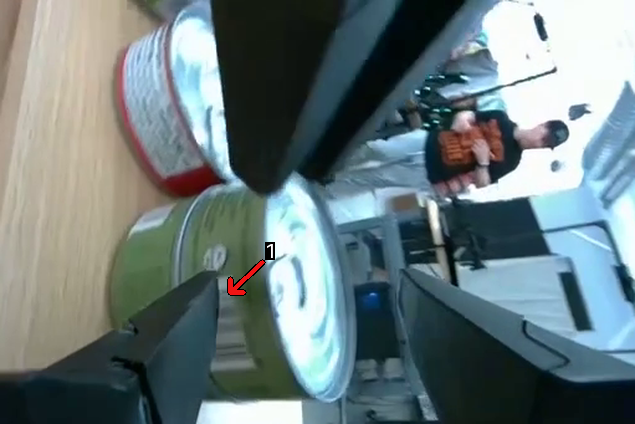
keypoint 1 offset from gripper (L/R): left 2.1 cm
